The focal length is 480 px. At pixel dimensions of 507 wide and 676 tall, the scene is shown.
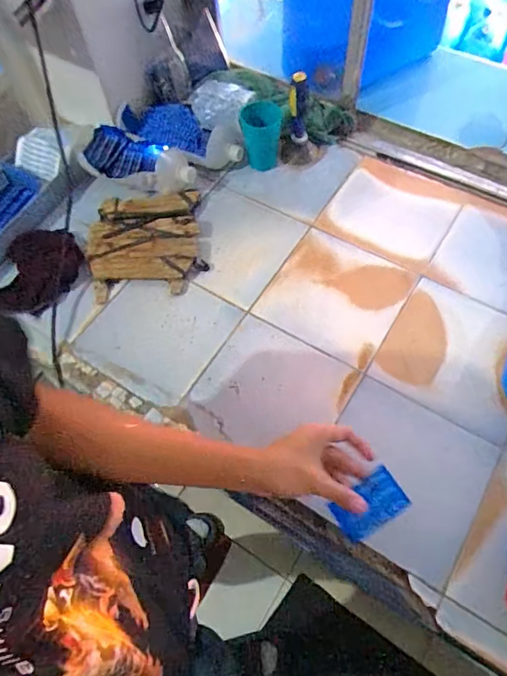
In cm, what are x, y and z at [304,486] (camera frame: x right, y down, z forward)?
(5.4, 15.7, 50.4)

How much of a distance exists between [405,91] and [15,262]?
90.4cm

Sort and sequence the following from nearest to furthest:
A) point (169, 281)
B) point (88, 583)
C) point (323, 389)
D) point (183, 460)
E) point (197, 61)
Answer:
point (88, 583) < point (183, 460) < point (323, 389) < point (169, 281) < point (197, 61)

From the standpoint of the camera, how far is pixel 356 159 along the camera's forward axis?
94.4cm

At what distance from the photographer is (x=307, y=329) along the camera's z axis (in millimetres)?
745

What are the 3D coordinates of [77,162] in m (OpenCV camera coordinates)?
(-0.336, -0.335, 0.908)

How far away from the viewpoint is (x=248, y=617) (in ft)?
4.65

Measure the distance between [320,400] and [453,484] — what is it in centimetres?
21.0

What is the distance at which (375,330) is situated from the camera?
2.402ft

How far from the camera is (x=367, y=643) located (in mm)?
1377

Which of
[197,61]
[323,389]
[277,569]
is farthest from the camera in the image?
[277,569]

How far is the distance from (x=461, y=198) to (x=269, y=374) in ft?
1.60

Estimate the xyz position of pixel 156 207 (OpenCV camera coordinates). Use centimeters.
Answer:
(-17.7, -23.9, 87.2)

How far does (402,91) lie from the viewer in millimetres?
1069

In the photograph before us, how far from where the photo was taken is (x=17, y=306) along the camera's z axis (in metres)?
0.78

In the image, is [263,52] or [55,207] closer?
[55,207]

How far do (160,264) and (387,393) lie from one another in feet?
1.39

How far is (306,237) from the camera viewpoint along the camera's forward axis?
82.4cm

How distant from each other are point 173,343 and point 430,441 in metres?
0.41

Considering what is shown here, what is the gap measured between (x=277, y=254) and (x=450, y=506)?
0.47 m

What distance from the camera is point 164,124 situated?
0.96 meters

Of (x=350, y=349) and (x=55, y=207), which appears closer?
(x=350, y=349)

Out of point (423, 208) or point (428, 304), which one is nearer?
point (428, 304)
